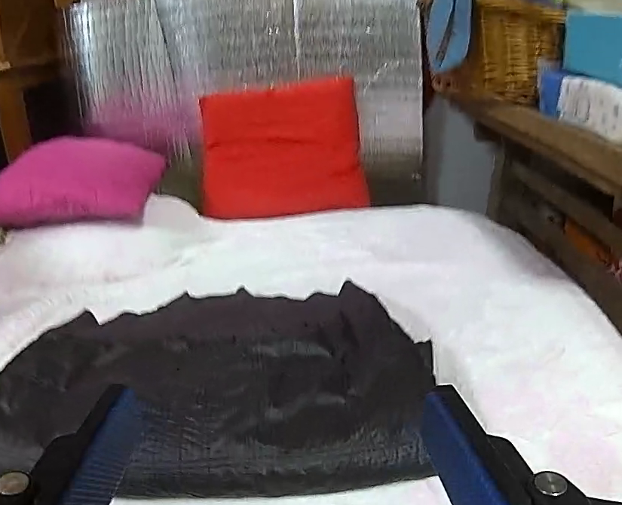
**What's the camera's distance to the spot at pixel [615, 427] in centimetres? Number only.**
41.8

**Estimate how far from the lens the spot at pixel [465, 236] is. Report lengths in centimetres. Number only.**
87.8

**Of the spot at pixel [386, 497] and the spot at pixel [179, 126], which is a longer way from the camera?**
spot at pixel [179, 126]

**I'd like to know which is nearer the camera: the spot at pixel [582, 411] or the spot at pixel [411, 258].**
spot at pixel [582, 411]

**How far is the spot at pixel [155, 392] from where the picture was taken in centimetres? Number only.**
44.2

